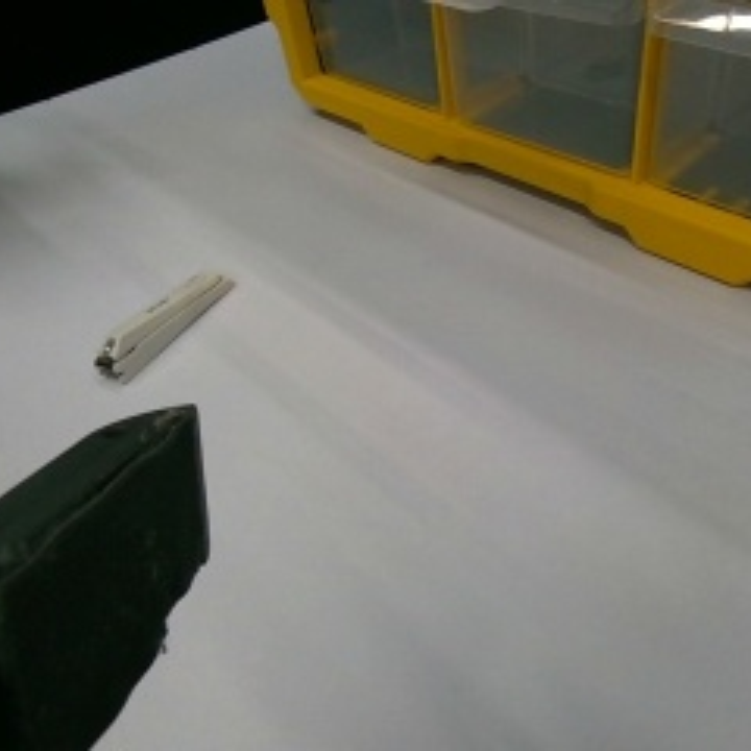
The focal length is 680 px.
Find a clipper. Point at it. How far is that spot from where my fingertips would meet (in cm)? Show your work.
Where the fingertips would meet: at (522, 415), depth ≈ 11.2 cm
Clipper: at (158, 326), depth ≈ 28.7 cm
Forward = object depth − fingertip depth = 28.7 − 11.2 = 17.5 cm
Right of the fingertips ≈ -14.0 cm
Down from the fingertips ≈ -2.7 cm
Distance = √(forward² + right² + down²) = √(17.5² + (-14.0)² + (-2.7)²) = 22.6 cm
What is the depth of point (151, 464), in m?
0.075
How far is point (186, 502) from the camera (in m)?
0.083
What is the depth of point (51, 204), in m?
0.397
